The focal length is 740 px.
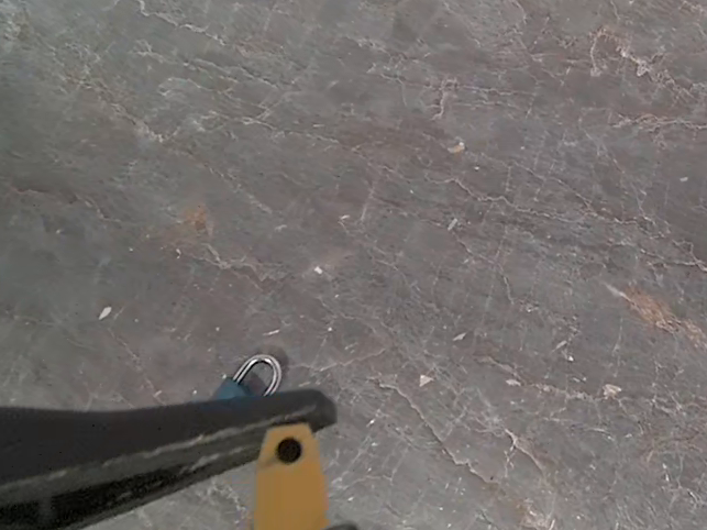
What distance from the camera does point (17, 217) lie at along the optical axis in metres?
0.464

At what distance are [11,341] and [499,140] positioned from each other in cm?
25.9

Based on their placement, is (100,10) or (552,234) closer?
(552,234)

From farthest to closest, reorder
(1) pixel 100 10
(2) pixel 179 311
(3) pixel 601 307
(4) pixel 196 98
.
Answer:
1. (1) pixel 100 10
2. (4) pixel 196 98
3. (2) pixel 179 311
4. (3) pixel 601 307

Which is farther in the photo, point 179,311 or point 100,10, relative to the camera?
point 100,10

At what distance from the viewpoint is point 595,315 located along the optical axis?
0.346 metres

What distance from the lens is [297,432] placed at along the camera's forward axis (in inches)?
5.60

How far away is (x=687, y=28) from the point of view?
36.4cm

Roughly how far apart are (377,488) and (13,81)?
30.7cm

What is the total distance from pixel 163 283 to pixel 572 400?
215mm

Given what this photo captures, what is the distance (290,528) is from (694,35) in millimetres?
332

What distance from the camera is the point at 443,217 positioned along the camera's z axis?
15.16 inches

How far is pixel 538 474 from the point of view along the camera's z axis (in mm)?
340

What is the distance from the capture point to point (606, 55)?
0.376 m

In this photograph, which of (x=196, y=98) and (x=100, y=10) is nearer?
(x=196, y=98)

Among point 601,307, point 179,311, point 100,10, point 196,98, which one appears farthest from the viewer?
point 100,10

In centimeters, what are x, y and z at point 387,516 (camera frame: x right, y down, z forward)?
(2.0, 10.4, 35.9)

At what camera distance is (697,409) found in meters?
0.320

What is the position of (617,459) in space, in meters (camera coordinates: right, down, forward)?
(0.119, 0.083, 0.329)

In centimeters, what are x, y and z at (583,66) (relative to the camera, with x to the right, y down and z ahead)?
(12.3, -10.0, 37.9)

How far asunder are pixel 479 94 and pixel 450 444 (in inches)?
6.67

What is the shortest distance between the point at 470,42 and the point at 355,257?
0.418ft

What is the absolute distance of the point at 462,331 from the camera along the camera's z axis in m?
0.367
